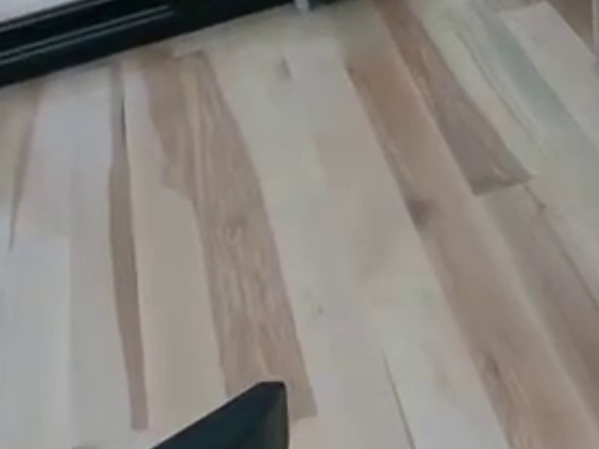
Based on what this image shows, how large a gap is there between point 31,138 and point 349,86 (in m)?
0.26

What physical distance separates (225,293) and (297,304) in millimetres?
48

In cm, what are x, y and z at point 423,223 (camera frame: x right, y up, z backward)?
(7.9, 0.1, -44.2)

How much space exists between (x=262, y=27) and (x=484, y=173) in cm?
27.0

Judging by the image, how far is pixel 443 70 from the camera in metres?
0.54

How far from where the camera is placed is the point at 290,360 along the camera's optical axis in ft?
1.30

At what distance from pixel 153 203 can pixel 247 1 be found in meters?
0.23

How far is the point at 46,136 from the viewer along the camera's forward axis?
0.60 metres

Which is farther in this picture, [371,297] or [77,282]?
[77,282]

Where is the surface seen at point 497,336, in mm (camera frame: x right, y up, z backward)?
(109, -61, -374)

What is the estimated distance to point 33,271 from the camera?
0.50m

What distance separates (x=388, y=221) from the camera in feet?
1.48

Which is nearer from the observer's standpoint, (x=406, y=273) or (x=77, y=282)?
(x=406, y=273)

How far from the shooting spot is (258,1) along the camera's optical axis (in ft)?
2.13

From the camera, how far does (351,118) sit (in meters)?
0.53

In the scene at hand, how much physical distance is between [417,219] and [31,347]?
24.9 cm

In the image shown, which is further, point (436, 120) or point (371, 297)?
point (436, 120)

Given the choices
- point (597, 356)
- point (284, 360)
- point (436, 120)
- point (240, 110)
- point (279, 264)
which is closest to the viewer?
point (597, 356)

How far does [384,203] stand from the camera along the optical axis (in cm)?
46.2

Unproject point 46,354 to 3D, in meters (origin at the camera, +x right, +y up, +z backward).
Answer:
(-0.150, -0.079, -0.445)

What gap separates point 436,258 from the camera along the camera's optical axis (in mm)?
421

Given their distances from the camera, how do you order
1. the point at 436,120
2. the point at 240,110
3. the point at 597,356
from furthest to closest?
the point at 240,110
the point at 436,120
the point at 597,356

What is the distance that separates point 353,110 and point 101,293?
219 mm
